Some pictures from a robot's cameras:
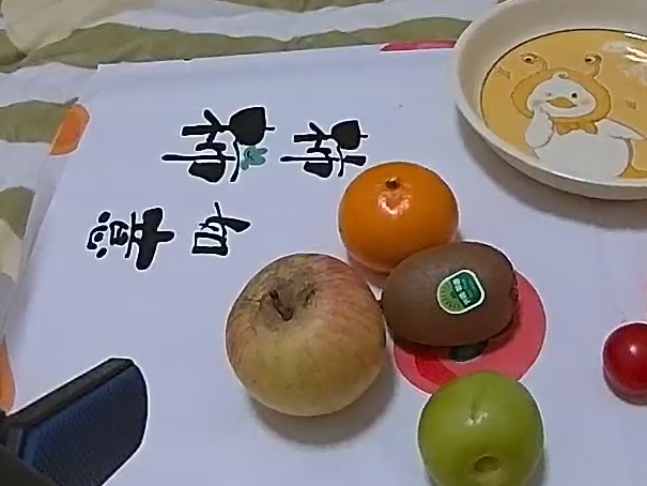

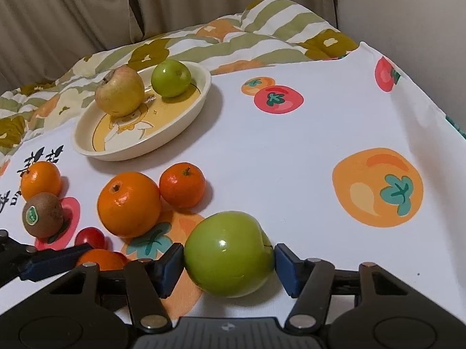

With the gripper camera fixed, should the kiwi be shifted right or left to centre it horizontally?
right

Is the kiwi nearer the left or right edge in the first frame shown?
right

